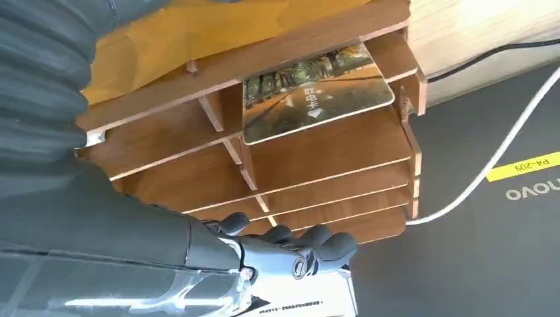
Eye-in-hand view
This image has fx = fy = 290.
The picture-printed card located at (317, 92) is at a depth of 4.2 inches.
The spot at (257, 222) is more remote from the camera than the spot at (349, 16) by 3.9 inches.
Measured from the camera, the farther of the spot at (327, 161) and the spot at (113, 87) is the spot at (327, 161).
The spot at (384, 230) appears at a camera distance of 8.7 inches.
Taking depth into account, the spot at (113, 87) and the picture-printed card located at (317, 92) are 4.1 inches apart.
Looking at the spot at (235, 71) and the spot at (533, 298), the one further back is the spot at (533, 298).
